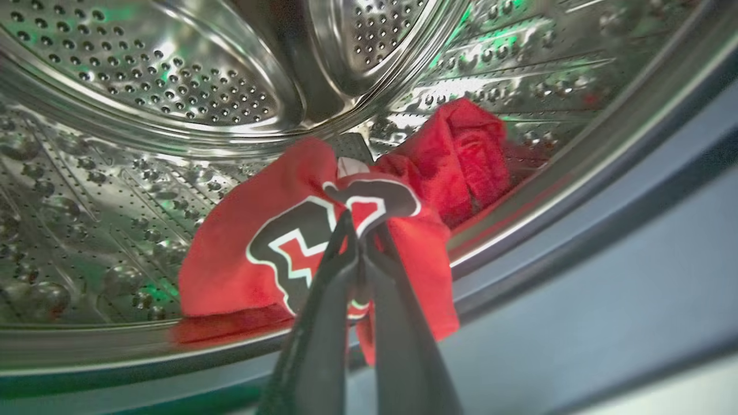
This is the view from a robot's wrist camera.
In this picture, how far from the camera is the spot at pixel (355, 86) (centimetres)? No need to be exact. ~40cm
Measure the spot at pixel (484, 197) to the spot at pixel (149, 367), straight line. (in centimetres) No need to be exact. ~22cm
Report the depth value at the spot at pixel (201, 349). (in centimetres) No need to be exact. ~14cm
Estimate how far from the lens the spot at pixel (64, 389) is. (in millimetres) ~105mm
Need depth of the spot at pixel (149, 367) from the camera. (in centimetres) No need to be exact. ~13cm
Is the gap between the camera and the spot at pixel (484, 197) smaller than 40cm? Yes
